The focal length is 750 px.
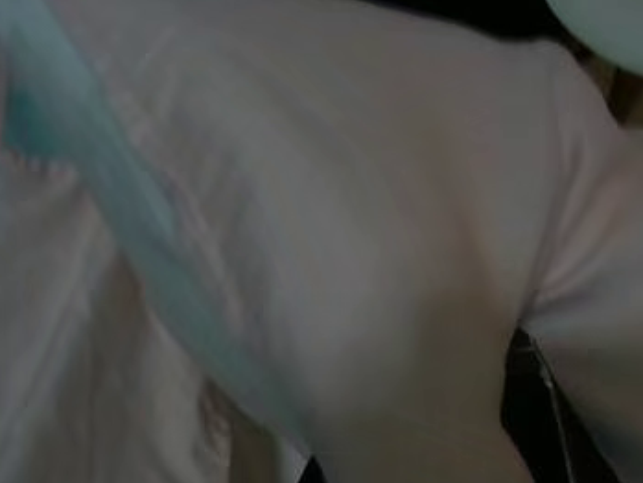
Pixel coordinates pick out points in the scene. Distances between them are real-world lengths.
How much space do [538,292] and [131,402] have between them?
0.075 metres

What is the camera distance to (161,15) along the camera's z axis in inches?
3.93

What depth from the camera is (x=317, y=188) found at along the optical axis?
78 mm

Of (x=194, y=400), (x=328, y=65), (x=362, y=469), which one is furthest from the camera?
(x=194, y=400)

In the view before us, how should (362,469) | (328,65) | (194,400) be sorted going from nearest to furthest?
(362,469)
(328,65)
(194,400)

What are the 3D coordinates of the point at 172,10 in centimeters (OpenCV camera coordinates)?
(-1.9, -3.0, 10.1)

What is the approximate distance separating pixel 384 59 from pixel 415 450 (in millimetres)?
57

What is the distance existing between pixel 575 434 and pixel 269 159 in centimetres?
4.2

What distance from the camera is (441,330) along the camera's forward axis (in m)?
0.072

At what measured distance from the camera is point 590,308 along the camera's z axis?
9.9 cm

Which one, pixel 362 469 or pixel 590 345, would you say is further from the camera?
pixel 590 345

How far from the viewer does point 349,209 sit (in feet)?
0.250

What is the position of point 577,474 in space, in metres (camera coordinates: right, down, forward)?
(0.024, 0.021, 0.067)

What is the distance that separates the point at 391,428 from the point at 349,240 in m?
0.019

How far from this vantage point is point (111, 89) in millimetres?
95

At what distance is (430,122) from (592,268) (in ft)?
0.100

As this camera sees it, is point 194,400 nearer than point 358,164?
No

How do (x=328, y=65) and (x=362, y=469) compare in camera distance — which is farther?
(x=328, y=65)

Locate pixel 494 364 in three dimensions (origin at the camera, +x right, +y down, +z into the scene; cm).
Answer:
(1.7, 1.2, 7.5)

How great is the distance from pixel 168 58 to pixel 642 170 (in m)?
0.071

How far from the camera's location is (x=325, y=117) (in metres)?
0.086

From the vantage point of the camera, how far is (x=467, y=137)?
10.0 centimetres

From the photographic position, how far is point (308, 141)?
0.083 m
